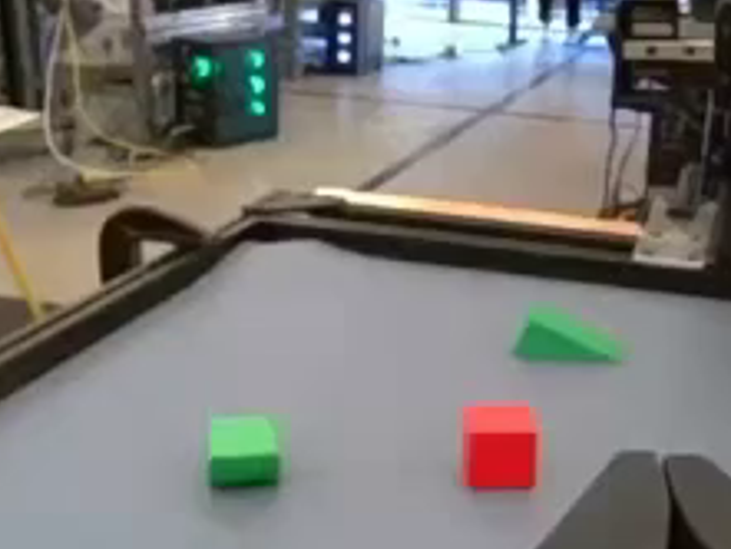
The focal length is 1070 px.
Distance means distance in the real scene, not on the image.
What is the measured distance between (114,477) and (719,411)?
0.30 metres

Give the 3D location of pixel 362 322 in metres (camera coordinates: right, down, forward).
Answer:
(0.001, 0.030, 0.668)

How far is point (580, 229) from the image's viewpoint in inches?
32.22

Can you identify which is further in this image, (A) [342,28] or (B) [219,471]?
(A) [342,28]

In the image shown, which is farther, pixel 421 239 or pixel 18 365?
pixel 421 239

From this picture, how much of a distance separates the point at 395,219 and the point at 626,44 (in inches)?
12.37

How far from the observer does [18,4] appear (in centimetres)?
472.2

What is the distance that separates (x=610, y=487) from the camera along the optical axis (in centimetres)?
9.3

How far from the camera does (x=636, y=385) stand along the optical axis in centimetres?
58.0

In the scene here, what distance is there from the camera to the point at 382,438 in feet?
1.71

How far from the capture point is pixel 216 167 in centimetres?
428.3

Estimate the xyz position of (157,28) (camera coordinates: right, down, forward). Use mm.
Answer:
(-809, -992, 4610)

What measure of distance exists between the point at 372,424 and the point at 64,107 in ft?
14.86

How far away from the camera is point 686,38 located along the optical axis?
0.57 meters

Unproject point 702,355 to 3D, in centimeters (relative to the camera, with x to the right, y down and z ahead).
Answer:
(20.2, 4.8, 61.6)

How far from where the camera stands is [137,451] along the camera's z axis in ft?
1.68

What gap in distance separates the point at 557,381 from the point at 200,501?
212mm

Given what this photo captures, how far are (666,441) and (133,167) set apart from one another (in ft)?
13.25

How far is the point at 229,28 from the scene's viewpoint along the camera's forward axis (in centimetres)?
463.9

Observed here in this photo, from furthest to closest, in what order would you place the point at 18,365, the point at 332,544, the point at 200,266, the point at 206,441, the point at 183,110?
the point at 183,110 > the point at 200,266 > the point at 18,365 > the point at 206,441 > the point at 332,544

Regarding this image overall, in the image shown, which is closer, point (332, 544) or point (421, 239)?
point (332, 544)

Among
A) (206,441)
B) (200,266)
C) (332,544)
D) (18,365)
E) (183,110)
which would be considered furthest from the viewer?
(183,110)

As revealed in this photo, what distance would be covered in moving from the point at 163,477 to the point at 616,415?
0.735 feet
